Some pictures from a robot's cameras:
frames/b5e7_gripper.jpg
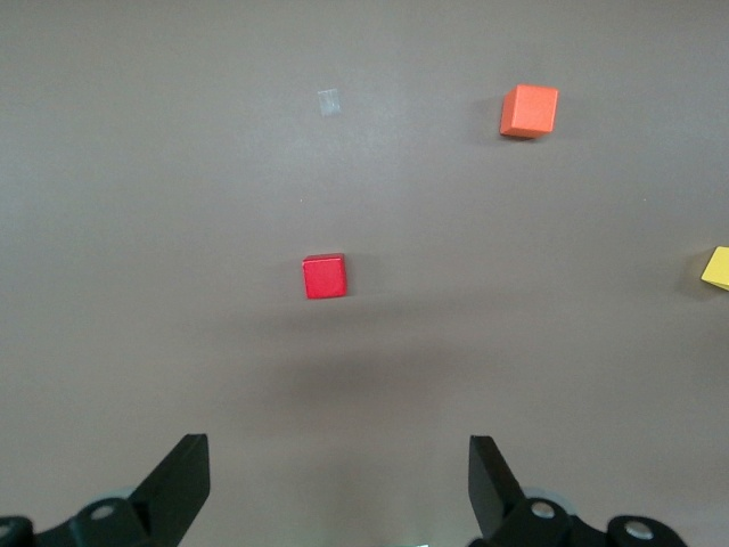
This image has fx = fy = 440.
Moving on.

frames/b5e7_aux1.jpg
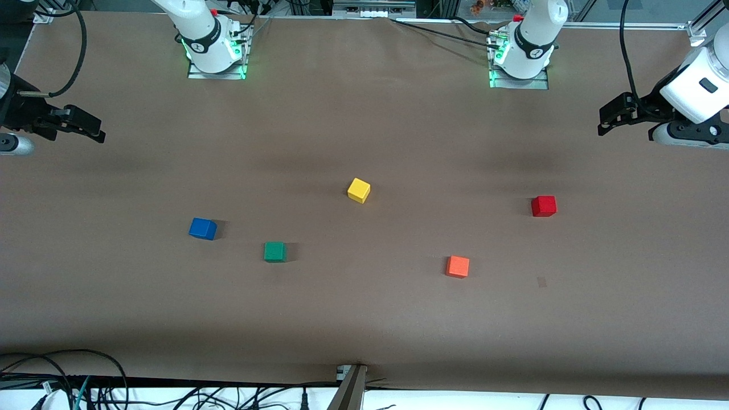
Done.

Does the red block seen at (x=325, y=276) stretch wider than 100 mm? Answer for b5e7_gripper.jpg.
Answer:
No
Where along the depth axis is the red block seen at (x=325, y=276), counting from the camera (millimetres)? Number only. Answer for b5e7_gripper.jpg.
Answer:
543
